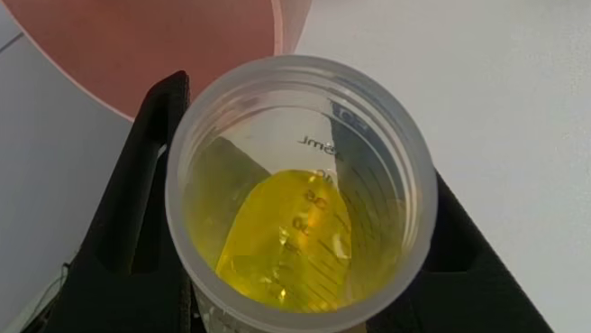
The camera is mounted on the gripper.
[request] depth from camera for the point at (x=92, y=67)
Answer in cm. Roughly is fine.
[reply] 25
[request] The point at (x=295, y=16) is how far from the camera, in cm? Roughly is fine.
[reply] 17
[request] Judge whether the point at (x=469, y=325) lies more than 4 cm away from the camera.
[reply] Yep
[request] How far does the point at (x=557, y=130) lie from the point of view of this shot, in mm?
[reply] 245
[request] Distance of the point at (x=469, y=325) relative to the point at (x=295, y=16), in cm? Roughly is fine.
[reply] 12
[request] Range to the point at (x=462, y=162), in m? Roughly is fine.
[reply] 0.28
